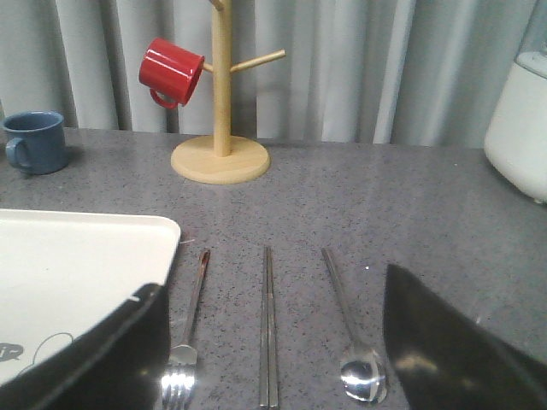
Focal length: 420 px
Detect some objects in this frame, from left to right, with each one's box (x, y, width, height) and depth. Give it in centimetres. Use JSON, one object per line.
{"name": "white tray", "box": [0, 209, 180, 175], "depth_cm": 41.2}
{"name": "gray curtain", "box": [0, 0, 535, 147], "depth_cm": 68.9}
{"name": "blue mug", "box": [3, 111, 65, 63], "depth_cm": 55.4}
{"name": "red mug", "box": [138, 38, 66, 70], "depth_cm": 53.7}
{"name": "metal fork", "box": [161, 249, 49, 161], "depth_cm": 32.2}
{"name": "wooden mug rack", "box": [171, 0, 114, 184], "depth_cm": 62.1}
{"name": "metal spoon", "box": [321, 249, 67, 155], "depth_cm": 33.5}

